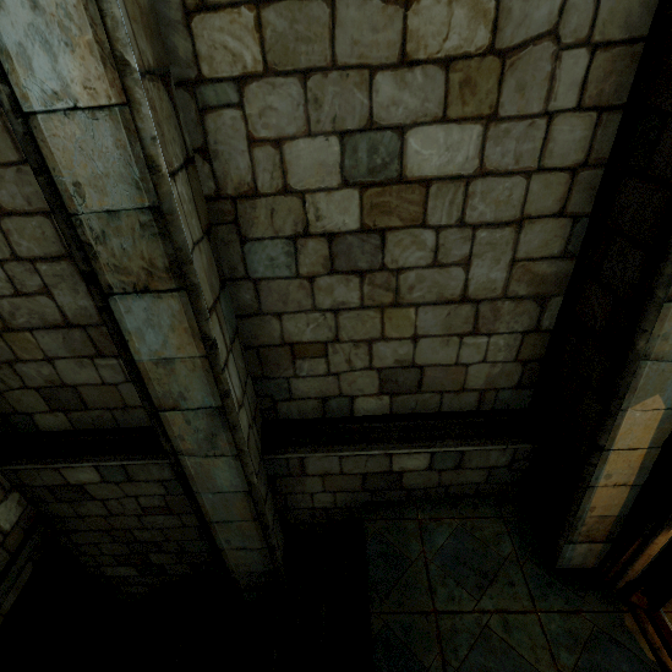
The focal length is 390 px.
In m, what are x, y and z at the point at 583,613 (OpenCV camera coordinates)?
(2.40, 2.71, 3.78)

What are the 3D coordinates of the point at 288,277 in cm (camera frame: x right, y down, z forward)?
(-43, -51, 348)

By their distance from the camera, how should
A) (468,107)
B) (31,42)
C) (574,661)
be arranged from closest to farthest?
(31,42) → (468,107) → (574,661)

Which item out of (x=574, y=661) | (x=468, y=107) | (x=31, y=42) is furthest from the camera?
(x=574, y=661)

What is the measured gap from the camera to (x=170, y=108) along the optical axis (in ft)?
8.47

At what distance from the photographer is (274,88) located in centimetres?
269

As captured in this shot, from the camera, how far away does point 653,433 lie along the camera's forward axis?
10.3 feet

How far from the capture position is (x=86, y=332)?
3785 millimetres

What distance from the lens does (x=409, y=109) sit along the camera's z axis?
2.77 metres

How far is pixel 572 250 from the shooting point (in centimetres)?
338

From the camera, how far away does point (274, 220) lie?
3.19m

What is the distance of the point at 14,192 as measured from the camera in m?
3.04

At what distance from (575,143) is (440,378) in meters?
2.31

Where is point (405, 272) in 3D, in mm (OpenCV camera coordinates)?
(605, -547, 3464)

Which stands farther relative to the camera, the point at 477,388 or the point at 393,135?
the point at 477,388

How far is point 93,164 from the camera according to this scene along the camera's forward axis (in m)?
2.26

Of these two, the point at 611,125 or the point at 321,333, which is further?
the point at 321,333

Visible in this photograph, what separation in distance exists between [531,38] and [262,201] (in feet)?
6.70

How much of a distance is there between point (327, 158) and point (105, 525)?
5.49 m

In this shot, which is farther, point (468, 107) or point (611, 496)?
point (611, 496)

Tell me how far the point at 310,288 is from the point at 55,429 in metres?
3.64

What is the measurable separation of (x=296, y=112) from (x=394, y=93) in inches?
26.5

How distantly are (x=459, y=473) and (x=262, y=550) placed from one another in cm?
251
